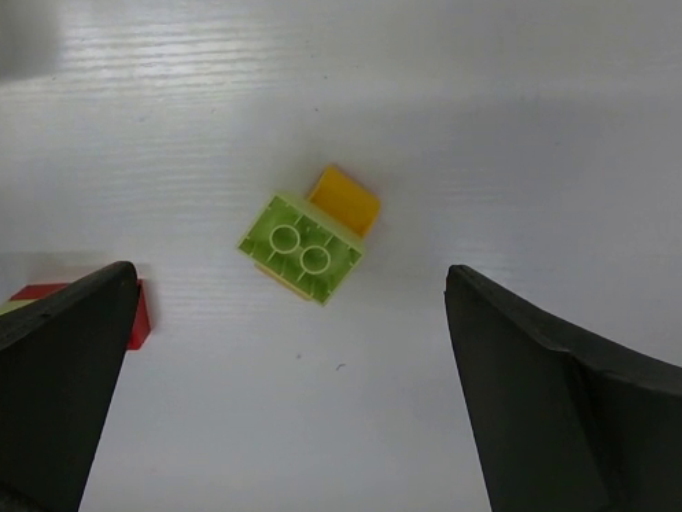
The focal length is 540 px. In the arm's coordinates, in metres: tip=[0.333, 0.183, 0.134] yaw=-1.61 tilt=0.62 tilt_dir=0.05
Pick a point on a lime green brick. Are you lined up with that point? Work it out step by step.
Lime green brick: at (295, 242)
Going straight down, the gripper lands at: (309, 201)
Error right in the image ≈ -0.006 m
Error up in the image ≈ -0.018 m
Image right, in the arm's axes = (cos(yaw), sin(yaw)) = (cos(-1.61), sin(-1.61)) = (-0.039, -0.999)
Image up, in the arm's axes = (-sin(yaw), cos(yaw)) = (0.999, -0.039)
Move = error right × image right + error up × image up = -0.006 × (-0.039, -0.999) + (-0.018) × (0.999, -0.039) = (-0.018, 0.007) m
New position = tip + move = (0.333, 0.183) + (-0.018, 0.007) = (0.315, 0.190) m
Length of the move = √((-0.018)² + 0.007²) = 0.019 m
Lined up (within 0.02 m)? 0.019 < 0.02, so yes
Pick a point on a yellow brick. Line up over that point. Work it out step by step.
Yellow brick: at (339, 196)
Going straight down, the gripper lands at: (309, 201)
Error right in the image ≈ 0.012 m
Error up in the image ≈ -0.003 m
Image right, in the arm's axes = (cos(yaw), sin(yaw)) = (cos(-1.61), sin(-1.61)) = (-0.039, -0.999)
Image up, in the arm's axes = (-sin(yaw), cos(yaw)) = (0.999, -0.039)
Move = error right × image right + error up × image up = 0.012 × (-0.039, -0.999) + (-0.003) × (0.999, -0.039) = (-0.003, -0.012) m
New position = tip + move = (0.333, 0.183) + (-0.003, -0.012) = (0.330, 0.171) m
Length of the move = √((-0.003)² + (-0.012)²) = 0.012 m
Lined up to begin with (within 0.02 m)? 0.012 < 0.02, so yes
